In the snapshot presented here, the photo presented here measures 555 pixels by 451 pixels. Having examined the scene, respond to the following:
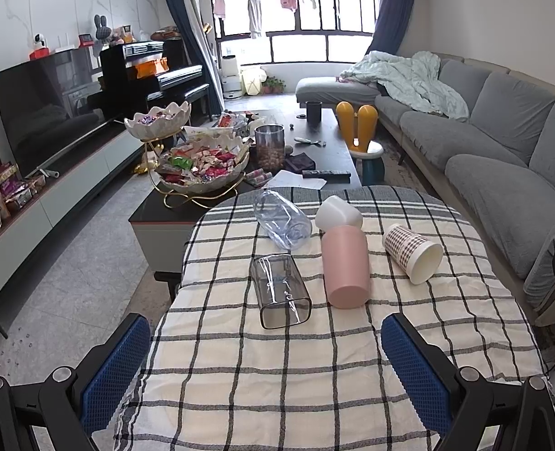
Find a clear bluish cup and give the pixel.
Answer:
(282, 221)

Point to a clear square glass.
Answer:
[279, 291]

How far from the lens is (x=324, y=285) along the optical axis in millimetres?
389

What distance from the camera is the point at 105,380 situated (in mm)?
64

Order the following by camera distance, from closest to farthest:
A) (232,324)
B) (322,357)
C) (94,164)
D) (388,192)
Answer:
1. (322,357)
2. (232,324)
3. (388,192)
4. (94,164)

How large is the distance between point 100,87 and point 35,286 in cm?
176.7

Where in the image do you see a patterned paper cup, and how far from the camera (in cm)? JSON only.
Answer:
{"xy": [413, 253], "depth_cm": 38.0}

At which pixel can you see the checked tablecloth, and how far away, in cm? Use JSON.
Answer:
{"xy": [291, 391], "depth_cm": 28.4}

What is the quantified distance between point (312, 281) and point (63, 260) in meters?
1.488

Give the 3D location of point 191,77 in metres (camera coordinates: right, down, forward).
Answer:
(-0.904, -1.599, 2.607)

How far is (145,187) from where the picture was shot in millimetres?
1849

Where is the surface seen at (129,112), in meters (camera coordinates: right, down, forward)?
(-1.293, -1.020, 2.089)

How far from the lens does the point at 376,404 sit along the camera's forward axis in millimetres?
259

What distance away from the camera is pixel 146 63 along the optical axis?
6.349 ft

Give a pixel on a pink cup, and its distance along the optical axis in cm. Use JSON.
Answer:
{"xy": [345, 269], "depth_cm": 36.4}

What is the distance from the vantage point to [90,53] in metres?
1.598

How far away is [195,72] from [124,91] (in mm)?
996

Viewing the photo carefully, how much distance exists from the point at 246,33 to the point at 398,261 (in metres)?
4.608

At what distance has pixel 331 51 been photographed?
3.984 metres

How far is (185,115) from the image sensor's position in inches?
26.90

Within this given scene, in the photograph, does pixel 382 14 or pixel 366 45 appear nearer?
pixel 382 14

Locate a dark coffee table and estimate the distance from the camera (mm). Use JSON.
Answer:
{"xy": [333, 157], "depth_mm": 1013}

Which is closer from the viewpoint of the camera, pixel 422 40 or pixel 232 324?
pixel 232 324
